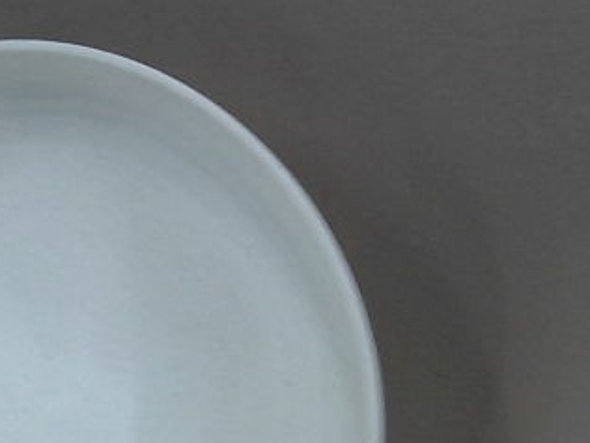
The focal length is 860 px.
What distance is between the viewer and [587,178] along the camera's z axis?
23.9cm

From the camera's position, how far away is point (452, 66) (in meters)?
0.244

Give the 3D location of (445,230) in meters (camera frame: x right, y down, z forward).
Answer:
(0.041, 0.003, 0.244)

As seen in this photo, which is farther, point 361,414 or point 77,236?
point 77,236

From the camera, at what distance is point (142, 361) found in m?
0.252

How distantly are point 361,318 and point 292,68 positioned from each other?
0.244 ft

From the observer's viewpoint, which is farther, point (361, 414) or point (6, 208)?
point (6, 208)

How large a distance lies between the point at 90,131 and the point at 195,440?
96 millimetres

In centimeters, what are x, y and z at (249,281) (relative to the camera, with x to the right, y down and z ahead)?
(-1.3, 1.7, 24.7)

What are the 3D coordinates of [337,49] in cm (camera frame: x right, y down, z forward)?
(1.2, -4.9, 24.8)

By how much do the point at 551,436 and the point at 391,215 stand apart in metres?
0.073

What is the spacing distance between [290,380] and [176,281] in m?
0.043

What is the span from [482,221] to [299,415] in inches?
2.91

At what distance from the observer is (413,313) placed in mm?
245

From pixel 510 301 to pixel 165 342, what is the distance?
98 millimetres

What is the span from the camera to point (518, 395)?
0.241 meters

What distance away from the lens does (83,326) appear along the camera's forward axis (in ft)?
0.835

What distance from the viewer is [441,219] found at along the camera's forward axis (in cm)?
24.4

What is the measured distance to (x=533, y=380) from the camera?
0.241 metres

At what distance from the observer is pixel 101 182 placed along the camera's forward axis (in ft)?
0.830
